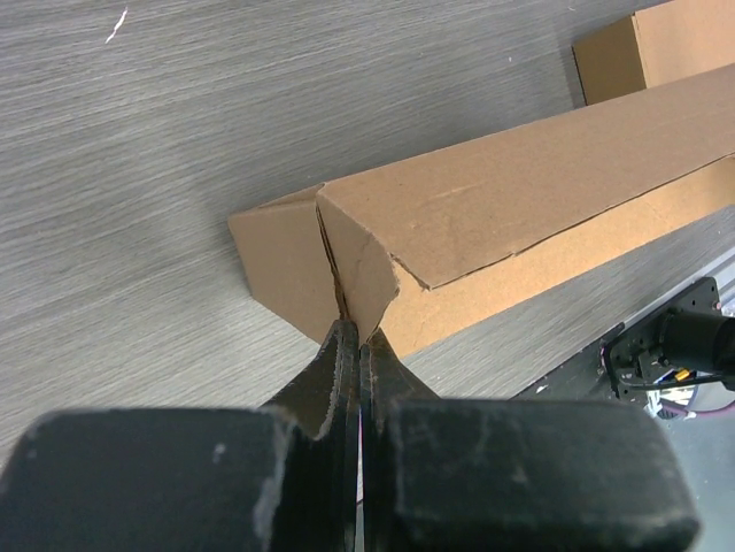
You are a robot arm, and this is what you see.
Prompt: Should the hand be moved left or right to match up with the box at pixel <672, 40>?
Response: Right.

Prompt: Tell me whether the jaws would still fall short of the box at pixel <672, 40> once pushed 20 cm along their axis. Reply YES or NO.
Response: YES.

